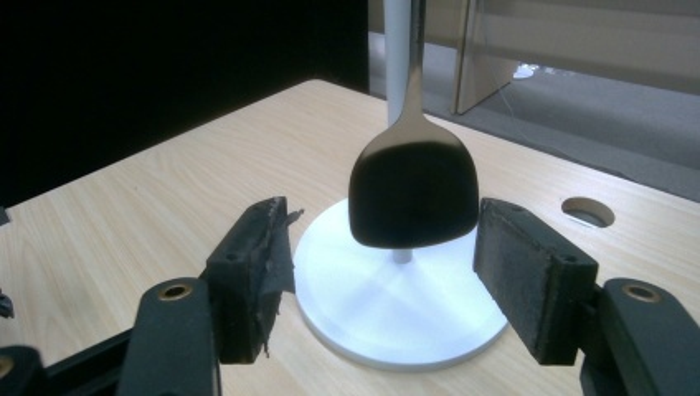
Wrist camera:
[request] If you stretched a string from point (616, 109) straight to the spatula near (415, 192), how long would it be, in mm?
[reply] roughly 1936 mm
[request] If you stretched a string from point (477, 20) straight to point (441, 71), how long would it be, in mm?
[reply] roughly 673 mm
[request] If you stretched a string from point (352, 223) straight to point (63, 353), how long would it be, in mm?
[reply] roughly 276 mm
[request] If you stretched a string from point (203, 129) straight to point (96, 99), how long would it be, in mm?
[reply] roughly 690 mm
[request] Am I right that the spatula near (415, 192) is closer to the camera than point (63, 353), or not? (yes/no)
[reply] Yes.
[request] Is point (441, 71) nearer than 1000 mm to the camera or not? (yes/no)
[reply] No.
